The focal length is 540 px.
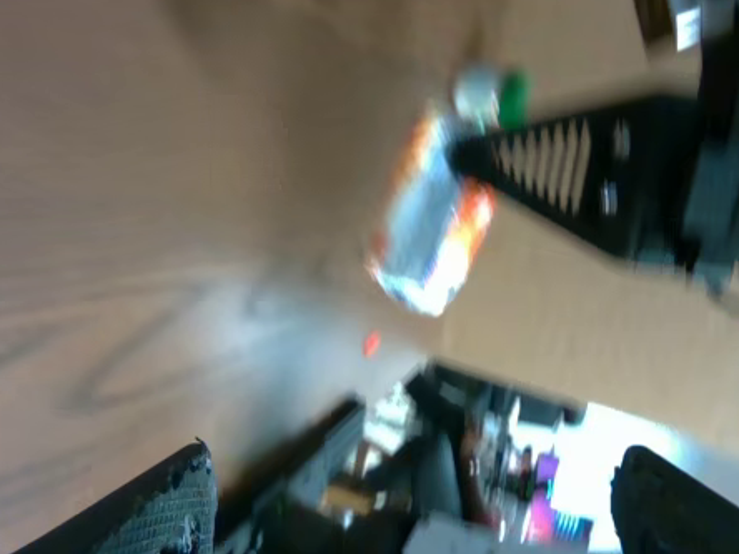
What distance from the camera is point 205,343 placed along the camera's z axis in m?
0.400

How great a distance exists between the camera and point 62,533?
66 millimetres

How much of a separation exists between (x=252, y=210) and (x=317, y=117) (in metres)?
0.115

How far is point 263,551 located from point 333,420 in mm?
195

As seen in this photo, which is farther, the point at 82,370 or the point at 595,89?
the point at 595,89

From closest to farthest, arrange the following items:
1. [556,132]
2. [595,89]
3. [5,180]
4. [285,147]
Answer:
[556,132], [5,180], [285,147], [595,89]

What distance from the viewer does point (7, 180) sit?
0.252 meters

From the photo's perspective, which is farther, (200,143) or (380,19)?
(380,19)

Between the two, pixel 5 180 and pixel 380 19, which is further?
pixel 380 19

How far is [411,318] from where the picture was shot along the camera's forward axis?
2.746ft

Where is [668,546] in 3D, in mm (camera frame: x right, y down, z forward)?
(43, 39, 74)

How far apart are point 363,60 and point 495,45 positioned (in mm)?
344

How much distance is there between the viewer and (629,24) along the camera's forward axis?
0.695 meters

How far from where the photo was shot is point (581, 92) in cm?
74.2

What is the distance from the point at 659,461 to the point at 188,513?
2.91 inches

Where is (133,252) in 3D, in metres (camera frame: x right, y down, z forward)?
(-0.136, -0.014, 0.325)

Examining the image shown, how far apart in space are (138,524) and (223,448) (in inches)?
15.66

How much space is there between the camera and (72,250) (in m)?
0.289

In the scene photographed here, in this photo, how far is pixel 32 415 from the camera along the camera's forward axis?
0.938ft

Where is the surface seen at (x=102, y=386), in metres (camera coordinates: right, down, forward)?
(-0.154, 0.064, 0.324)

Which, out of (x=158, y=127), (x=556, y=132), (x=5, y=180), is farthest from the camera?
(x=158, y=127)

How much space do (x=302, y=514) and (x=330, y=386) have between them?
175mm

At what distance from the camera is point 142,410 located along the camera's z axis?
1.170ft
